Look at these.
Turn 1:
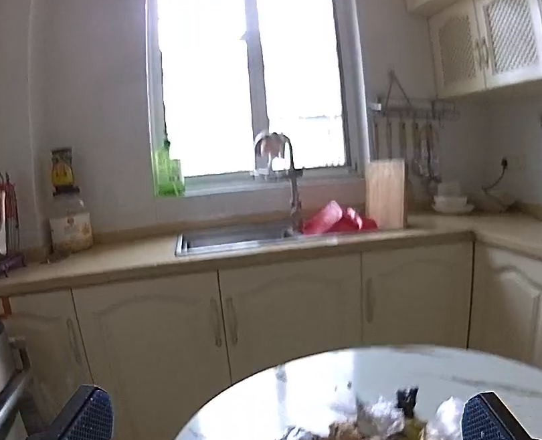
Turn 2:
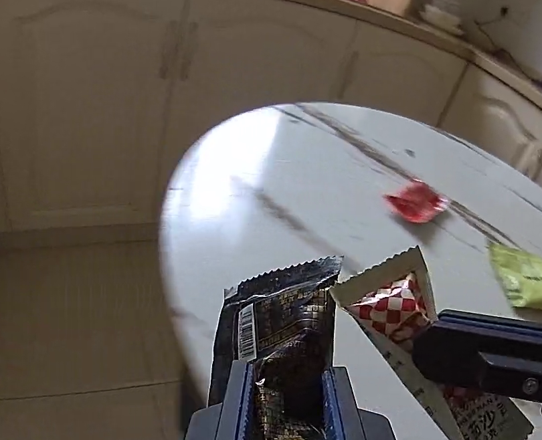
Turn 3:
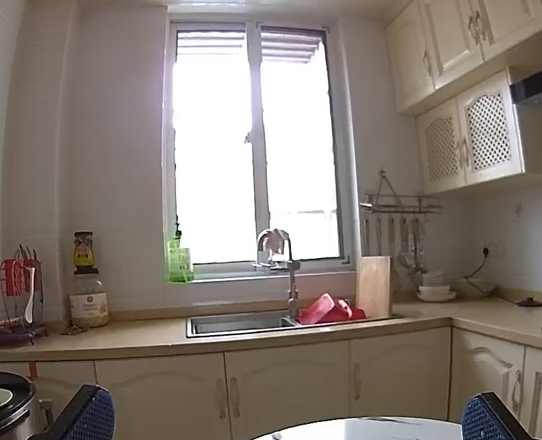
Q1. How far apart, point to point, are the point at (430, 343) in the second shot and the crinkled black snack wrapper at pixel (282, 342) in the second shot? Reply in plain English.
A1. About 0.05 meters.

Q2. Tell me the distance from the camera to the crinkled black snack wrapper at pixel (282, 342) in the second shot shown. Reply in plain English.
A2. It's about 0.12 meters away.

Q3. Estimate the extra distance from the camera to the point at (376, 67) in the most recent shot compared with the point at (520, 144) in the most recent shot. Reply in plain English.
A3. It's 0.77 meters farther away.

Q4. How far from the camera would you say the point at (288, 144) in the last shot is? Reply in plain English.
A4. 2.14 meters or so.

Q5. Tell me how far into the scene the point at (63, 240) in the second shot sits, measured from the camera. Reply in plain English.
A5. 1.04 meters from the camera.

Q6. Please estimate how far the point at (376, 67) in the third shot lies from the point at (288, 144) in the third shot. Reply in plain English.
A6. Straight line: 0.67 meters.

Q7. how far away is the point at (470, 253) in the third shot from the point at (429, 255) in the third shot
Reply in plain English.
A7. The distance is about 0.28 meters.

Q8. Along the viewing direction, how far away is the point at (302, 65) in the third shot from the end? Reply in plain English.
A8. Depth: 1.86 meters.

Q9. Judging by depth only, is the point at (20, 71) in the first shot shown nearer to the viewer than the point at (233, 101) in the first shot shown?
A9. yep

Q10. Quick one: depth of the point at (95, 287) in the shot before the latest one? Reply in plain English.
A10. Around 0.98 meters.

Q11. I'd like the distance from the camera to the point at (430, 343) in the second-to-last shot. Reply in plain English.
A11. About 0.12 meters.

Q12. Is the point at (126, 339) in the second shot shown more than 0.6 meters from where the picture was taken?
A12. yep

